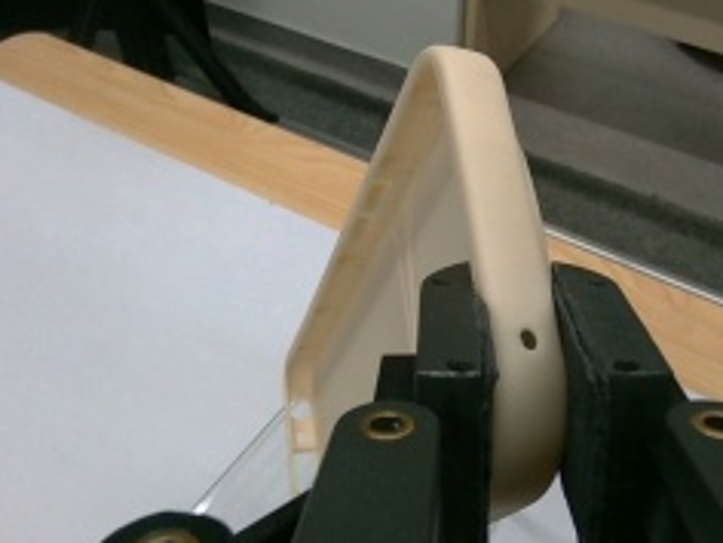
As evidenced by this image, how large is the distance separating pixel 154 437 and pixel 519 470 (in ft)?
1.06

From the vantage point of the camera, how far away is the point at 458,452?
75mm

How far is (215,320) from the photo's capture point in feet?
1.41

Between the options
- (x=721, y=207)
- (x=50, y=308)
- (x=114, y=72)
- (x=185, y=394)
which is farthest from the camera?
(x=721, y=207)

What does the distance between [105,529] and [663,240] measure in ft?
4.20

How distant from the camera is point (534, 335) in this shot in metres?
0.09

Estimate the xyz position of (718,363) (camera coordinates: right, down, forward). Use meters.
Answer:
(0.232, 0.060, 0.404)

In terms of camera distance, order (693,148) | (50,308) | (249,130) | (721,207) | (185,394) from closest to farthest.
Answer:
(185,394) → (50,308) → (249,130) → (721,207) → (693,148)

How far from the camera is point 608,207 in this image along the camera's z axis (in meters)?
1.43

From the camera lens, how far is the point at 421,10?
5.072 ft

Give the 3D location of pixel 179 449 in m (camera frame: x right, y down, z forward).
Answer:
(-0.095, 0.095, 0.369)

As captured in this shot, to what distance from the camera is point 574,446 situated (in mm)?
82

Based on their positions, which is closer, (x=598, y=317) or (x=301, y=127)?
(x=598, y=317)

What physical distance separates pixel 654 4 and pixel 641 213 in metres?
0.43

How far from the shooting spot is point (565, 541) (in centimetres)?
31.7

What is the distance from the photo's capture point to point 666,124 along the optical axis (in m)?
1.62

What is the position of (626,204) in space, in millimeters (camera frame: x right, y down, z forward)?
(594, -152, 1427)

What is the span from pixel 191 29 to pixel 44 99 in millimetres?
1075

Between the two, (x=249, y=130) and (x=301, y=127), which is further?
(x=301, y=127)

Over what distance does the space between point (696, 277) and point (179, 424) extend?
1.19 m

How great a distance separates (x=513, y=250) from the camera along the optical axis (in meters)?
0.10

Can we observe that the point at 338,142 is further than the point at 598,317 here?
Yes

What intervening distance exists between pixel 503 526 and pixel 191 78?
5.635 ft
